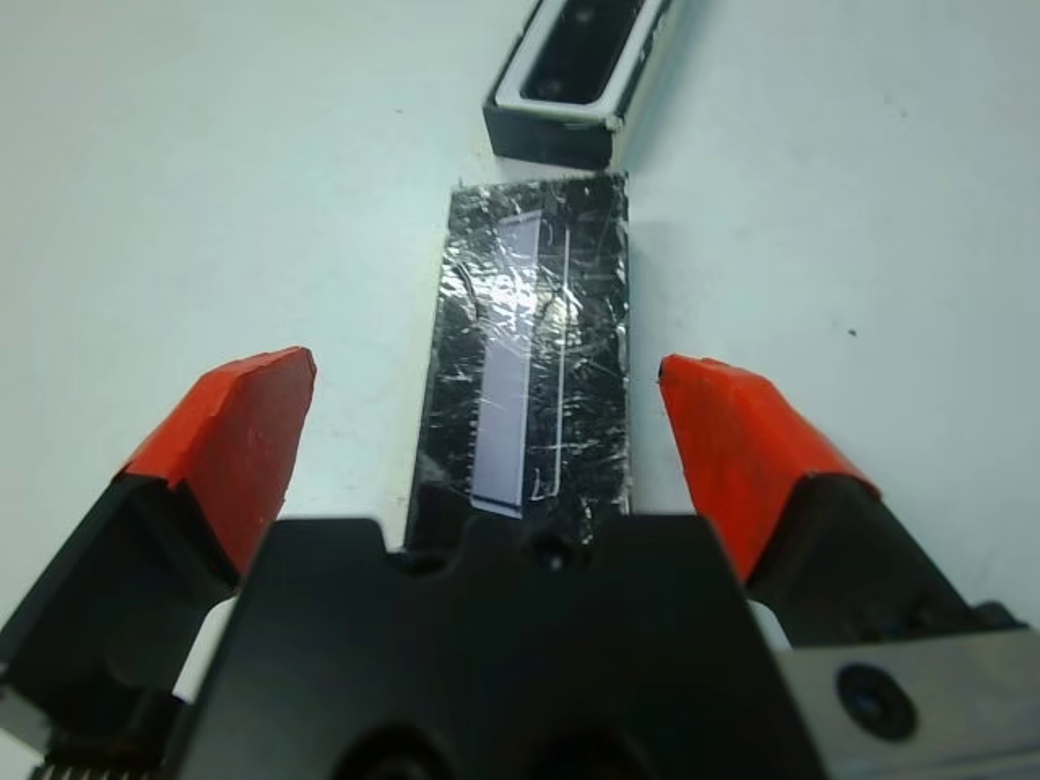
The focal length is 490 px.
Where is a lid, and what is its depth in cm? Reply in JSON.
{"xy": [537, 327], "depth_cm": 13.0}
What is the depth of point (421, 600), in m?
0.050
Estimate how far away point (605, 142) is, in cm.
15.6
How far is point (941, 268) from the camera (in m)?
0.141
